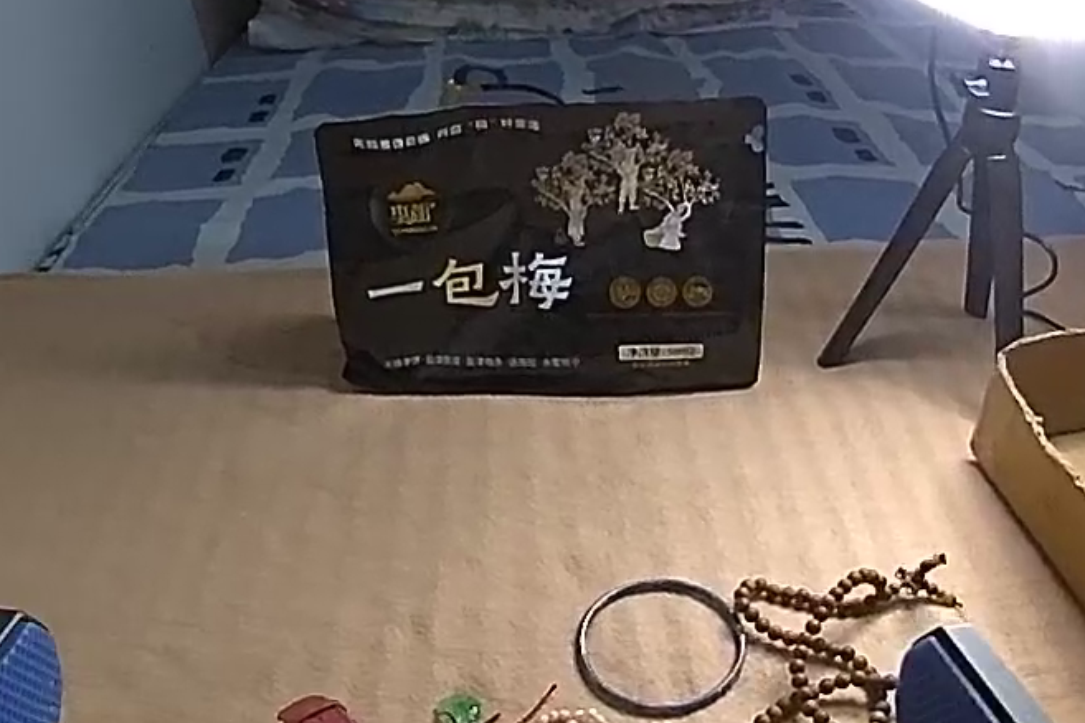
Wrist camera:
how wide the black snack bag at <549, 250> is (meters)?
0.159
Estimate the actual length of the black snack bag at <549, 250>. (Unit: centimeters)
23.5
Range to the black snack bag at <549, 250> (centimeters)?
54.7
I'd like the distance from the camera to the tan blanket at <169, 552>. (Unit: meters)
0.465
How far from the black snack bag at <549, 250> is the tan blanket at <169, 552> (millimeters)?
252
